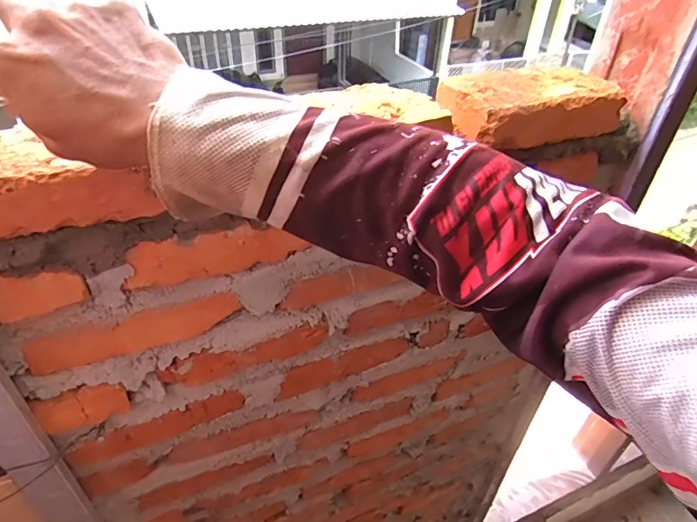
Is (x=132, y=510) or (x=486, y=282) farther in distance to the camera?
(x=132, y=510)

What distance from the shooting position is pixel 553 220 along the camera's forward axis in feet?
0.900

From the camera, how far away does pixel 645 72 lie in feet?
1.864

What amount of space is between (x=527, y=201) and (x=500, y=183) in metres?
0.020

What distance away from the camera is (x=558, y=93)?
1.676 ft

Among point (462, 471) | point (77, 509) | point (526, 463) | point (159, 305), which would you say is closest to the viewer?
point (159, 305)

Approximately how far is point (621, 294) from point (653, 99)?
17.77 inches

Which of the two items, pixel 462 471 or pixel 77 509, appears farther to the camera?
pixel 462 471

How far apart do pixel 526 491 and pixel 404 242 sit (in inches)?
67.77

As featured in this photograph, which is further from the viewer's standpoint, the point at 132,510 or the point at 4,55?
the point at 132,510

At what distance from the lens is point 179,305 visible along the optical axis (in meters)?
0.453

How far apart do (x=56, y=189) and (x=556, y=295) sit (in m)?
0.337

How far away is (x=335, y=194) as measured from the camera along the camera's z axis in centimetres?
26.8

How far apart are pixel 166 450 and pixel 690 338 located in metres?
0.555

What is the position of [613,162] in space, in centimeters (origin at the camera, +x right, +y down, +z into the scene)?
(33.2, -12.4, 59.0)

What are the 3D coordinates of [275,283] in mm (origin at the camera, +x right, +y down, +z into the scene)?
(-75, 23, 482)

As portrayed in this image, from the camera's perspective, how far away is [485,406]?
34.57 inches

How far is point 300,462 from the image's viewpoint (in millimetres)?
716

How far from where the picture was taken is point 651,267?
0.765ft

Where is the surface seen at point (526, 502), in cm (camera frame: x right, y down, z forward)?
(62.5, 84.9, 165.1)

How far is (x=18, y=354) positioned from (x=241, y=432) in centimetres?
29.0

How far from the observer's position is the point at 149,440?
536 millimetres

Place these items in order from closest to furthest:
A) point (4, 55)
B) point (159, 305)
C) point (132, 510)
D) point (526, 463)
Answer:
point (4, 55) < point (159, 305) < point (132, 510) < point (526, 463)
